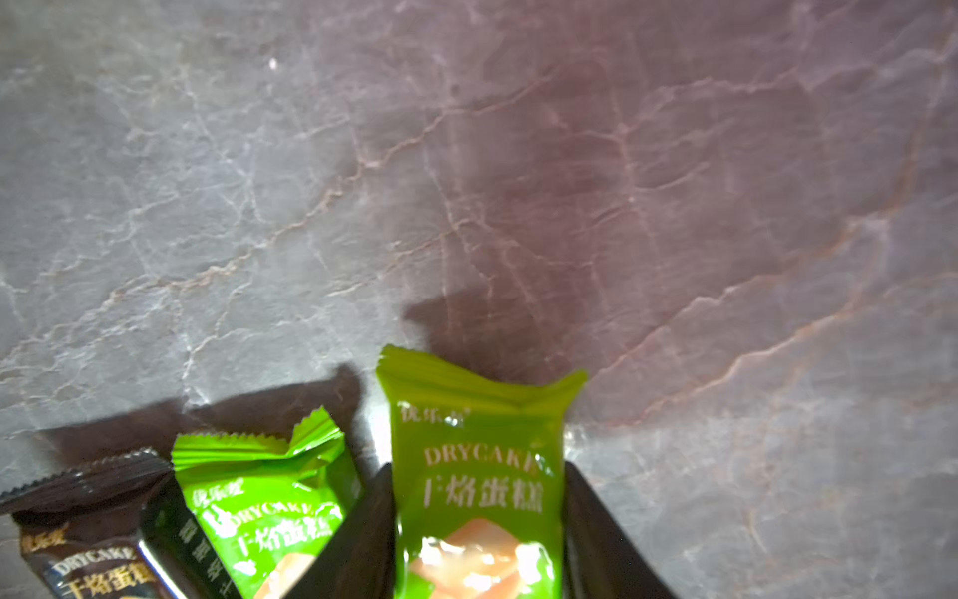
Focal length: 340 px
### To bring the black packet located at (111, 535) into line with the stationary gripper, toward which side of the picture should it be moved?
right

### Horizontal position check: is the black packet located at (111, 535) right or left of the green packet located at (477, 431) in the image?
left

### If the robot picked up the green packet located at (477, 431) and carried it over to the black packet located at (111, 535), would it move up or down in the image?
down

